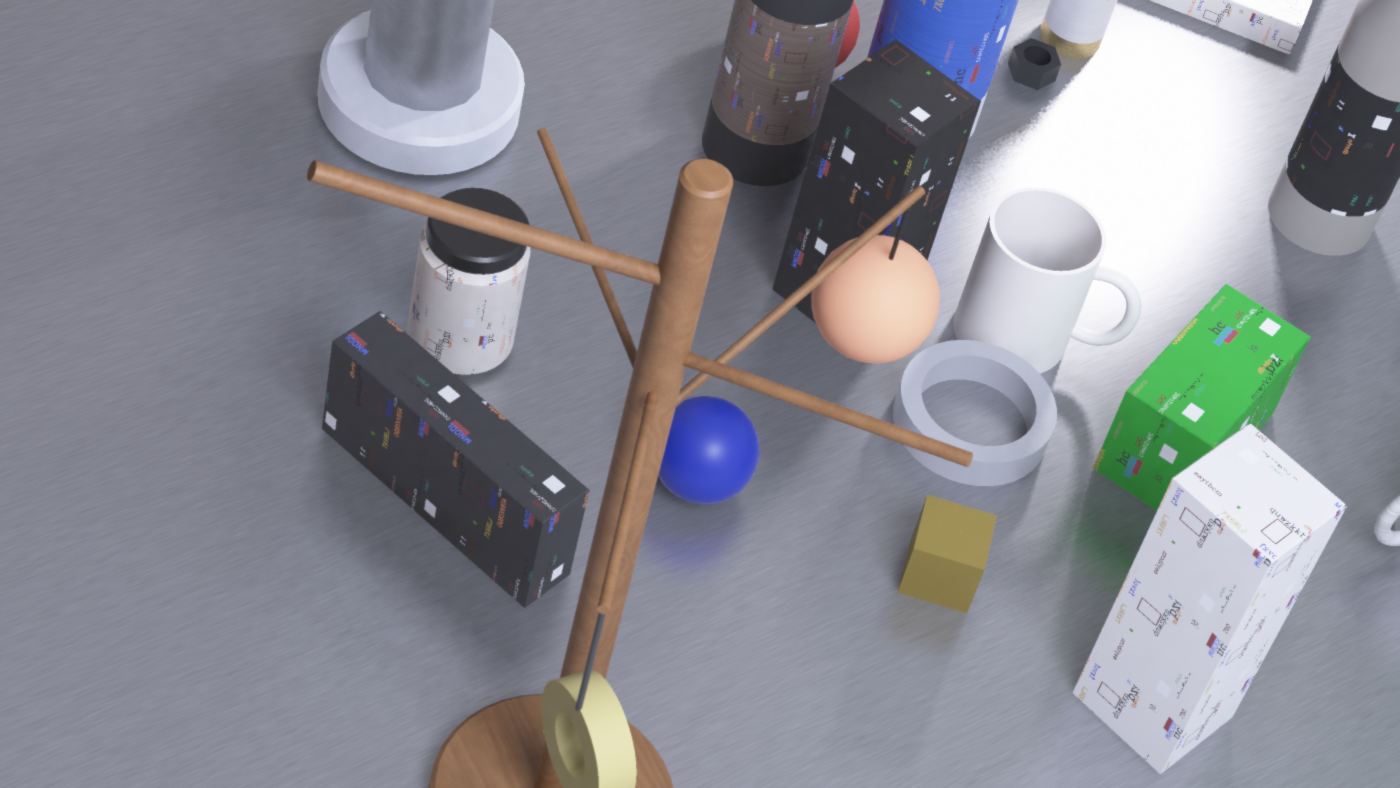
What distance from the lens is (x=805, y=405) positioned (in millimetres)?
1359

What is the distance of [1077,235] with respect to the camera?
194.6 cm

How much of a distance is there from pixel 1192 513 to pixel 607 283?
1.314ft

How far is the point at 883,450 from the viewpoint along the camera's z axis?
189.7 cm

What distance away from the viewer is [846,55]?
2.089 metres

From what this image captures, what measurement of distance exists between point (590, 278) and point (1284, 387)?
462 mm

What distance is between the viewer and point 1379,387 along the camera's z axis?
6.596ft

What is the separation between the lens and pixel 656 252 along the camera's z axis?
6.483ft

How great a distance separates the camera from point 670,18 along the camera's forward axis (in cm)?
212.8

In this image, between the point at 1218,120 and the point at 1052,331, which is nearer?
the point at 1052,331

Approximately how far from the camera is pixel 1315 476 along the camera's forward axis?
1947 millimetres

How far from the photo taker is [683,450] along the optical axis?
1797 mm

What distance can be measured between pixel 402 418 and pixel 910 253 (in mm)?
375

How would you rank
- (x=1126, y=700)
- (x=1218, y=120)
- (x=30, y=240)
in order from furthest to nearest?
(x=1218, y=120), (x=30, y=240), (x=1126, y=700)

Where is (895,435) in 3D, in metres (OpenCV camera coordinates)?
(0.089, 0.019, 1.344)

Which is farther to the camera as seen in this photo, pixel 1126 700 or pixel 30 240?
pixel 30 240

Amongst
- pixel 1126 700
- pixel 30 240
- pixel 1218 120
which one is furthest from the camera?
pixel 1218 120

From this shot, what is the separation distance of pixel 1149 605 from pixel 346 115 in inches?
25.01

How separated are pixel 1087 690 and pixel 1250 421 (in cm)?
23.7

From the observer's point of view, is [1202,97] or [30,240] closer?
[30,240]

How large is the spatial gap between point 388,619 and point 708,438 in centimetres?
22.2

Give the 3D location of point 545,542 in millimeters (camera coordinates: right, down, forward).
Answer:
(-90, 86, 1726)

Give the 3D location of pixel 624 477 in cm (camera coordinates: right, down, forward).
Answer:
(-3.7, 4.1, 144.0)
